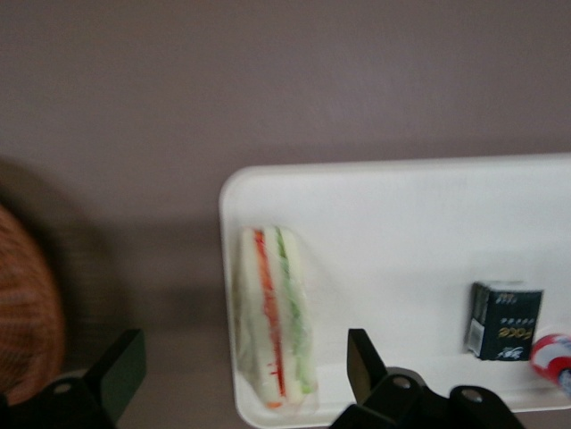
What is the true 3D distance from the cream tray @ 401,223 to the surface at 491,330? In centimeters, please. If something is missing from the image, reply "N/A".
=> 13.2 cm
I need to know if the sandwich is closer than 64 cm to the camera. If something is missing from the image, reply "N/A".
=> yes
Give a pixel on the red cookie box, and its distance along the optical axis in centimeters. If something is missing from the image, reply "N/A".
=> N/A
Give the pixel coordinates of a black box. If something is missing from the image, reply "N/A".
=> 505,320
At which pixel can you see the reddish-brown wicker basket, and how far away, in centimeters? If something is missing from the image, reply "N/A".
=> 28,313, 31.6 cm
